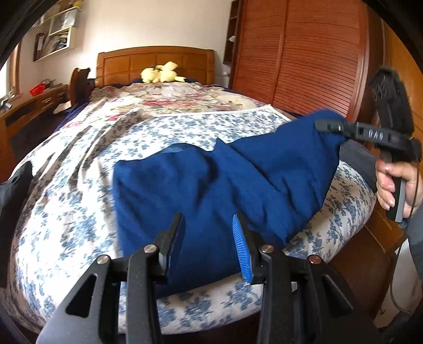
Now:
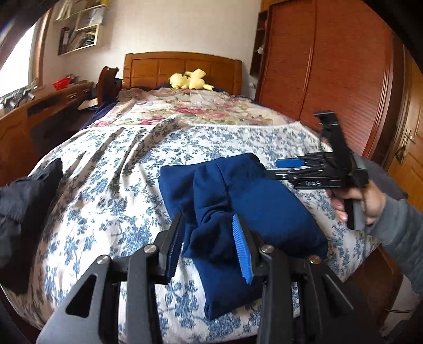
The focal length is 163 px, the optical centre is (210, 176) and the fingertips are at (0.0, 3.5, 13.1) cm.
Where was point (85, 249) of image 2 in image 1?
[45, 238]
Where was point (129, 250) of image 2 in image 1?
[77, 237]
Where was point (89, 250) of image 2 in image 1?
[47, 239]
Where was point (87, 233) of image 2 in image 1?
[47, 225]
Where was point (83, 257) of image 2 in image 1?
[43, 245]
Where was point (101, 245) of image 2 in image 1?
[56, 234]
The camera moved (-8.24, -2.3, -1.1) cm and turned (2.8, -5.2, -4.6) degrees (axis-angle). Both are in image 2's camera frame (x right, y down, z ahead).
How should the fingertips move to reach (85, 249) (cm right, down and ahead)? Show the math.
Same point in image 1: (45, 238)
Lens distortion: too large to triangulate
Depth ≈ 18.6 cm
Right of the camera ≈ -20.2 cm
Down from the camera ≈ 11.9 cm
From the fingertips = (right, down, depth) - fingertips = (-20.2, 11.9, 18.6) - (0.0, 3.5, 13.1) = (-20.2, 8.4, 5.5) cm
Would the fingertips close on that exact spot? no
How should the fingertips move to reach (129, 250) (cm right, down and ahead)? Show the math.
Same point in image 1: (77, 237)
Lens distortion: too large to triangulate
Depth ≈ 20.8 cm
Right of the camera ≈ -12.2 cm
Down from the camera ≈ 11.4 cm
From the fingertips = (right, down, depth) - fingertips = (-12.2, 11.4, 20.8) - (0.0, 3.5, 13.1) = (-12.2, 7.9, 7.7) cm
Would the fingertips close on that exact spot? no
